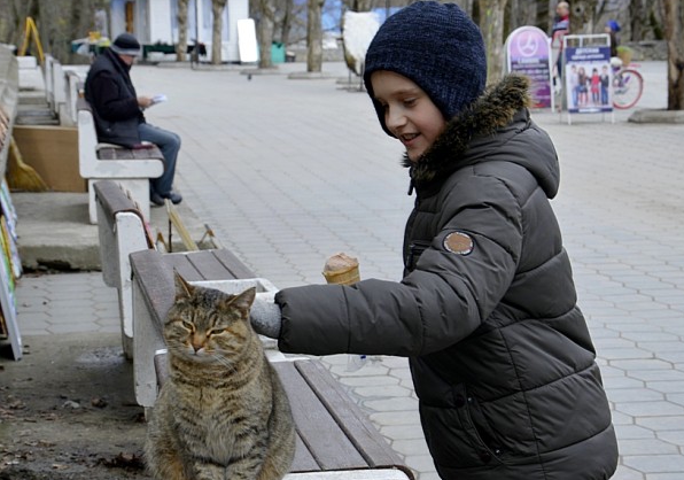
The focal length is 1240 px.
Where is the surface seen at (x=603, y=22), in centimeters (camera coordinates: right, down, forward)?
(1517, -1264, 7249)

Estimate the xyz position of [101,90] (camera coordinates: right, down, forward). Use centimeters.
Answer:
(-238, -148, 1223)

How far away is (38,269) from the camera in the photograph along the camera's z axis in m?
10.6

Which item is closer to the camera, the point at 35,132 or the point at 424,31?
the point at 424,31

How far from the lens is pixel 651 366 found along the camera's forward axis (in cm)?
738

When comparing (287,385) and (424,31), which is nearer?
(424,31)

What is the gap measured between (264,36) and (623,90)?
80.9 feet

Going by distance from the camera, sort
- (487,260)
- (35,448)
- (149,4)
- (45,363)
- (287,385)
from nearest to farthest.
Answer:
(487,260) < (287,385) < (35,448) < (45,363) < (149,4)

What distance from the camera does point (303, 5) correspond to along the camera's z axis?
79.0 meters

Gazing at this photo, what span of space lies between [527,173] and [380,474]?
124 centimetres

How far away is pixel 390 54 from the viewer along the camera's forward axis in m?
2.76

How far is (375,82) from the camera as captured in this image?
2828 millimetres

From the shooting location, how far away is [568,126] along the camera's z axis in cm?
2221

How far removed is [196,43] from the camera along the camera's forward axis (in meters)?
53.5

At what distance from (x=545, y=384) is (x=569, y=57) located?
20.5 meters

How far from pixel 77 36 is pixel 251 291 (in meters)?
59.1

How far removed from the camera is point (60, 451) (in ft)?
20.7

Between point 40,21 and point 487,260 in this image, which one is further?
point 40,21

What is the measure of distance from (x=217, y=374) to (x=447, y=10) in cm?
97

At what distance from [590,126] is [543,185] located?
19.9 meters

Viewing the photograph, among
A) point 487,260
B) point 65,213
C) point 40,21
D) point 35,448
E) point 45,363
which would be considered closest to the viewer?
point 487,260

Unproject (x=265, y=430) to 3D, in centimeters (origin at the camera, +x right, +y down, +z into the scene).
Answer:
(-18, 45, 294)

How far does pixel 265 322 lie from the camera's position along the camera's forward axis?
7.88 feet
